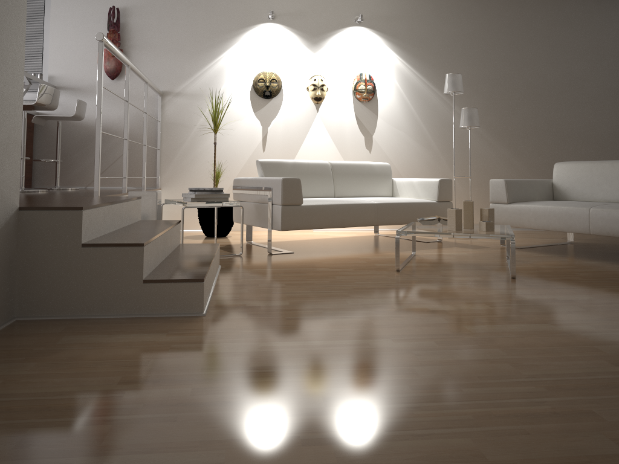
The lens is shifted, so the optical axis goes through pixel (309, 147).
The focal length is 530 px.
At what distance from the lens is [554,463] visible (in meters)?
1.08

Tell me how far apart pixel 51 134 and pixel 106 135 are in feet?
1.80

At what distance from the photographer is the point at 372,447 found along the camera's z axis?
1.14m

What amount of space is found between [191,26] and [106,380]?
15.6ft

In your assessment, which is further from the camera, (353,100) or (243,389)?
(353,100)

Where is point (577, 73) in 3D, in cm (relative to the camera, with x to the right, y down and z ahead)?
(316, -87, 625)

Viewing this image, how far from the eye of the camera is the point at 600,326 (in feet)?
6.87

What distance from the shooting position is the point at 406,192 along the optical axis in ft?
16.6

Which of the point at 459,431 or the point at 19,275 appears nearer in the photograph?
the point at 459,431

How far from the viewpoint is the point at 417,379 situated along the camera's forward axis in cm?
153

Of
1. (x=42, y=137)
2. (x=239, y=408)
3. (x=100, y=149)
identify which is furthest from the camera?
(x=42, y=137)

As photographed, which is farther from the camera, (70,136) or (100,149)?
(70,136)

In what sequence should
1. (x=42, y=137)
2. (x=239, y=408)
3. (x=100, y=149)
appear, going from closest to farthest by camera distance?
(x=239, y=408) → (x=100, y=149) → (x=42, y=137)

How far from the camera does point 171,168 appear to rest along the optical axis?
5.66 meters

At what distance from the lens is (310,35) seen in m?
5.91

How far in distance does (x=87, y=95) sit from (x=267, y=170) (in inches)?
93.2

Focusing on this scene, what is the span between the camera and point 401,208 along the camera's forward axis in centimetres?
447

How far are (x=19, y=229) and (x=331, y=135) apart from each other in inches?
158

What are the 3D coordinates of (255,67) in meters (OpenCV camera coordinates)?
(-0.60, -0.87, 5.82)

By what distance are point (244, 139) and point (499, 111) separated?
2942 millimetres

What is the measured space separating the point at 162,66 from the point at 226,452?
16.5ft

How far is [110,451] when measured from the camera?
3.66ft

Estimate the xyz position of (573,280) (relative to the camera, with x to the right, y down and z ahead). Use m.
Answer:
(1.53, 0.77, 3.06)
